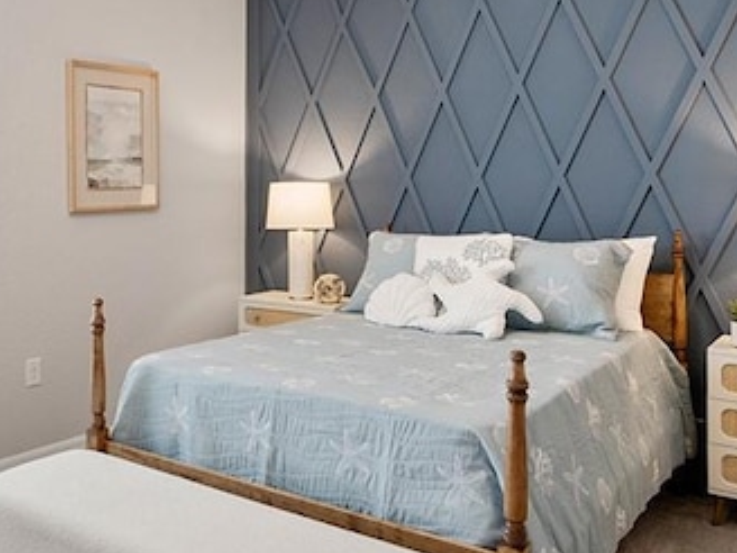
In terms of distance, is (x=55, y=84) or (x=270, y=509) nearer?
(x=270, y=509)

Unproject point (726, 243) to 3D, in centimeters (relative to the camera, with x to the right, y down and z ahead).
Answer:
(147, -15, 345)

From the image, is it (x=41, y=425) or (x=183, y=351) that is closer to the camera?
(x=183, y=351)

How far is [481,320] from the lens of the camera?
3113mm

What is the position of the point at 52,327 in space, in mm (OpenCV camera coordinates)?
(-1490, 238, 3599)

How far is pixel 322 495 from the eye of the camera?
2.15 metres

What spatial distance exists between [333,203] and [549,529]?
2.74 m

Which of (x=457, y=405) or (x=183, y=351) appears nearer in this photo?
(x=457, y=405)

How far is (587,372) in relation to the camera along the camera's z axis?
8.47 feet

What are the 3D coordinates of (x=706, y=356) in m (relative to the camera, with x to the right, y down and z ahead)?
(1.35, 0.31, 3.39)

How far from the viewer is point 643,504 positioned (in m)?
2.73

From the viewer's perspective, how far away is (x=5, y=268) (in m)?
3.36

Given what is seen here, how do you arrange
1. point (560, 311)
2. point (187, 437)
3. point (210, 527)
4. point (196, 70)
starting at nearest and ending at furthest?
point (210, 527) → point (187, 437) → point (560, 311) → point (196, 70)

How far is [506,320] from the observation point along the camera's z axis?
3287 millimetres

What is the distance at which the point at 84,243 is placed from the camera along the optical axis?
3.73 metres

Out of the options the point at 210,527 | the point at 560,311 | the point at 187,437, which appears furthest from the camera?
the point at 560,311

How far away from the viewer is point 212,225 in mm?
4559

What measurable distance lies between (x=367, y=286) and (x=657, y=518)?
1488 millimetres

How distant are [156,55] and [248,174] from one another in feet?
3.26

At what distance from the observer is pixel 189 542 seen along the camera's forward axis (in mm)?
1815

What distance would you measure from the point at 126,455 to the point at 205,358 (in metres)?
0.39

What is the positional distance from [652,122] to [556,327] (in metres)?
1.07

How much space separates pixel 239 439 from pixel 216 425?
3.7 inches
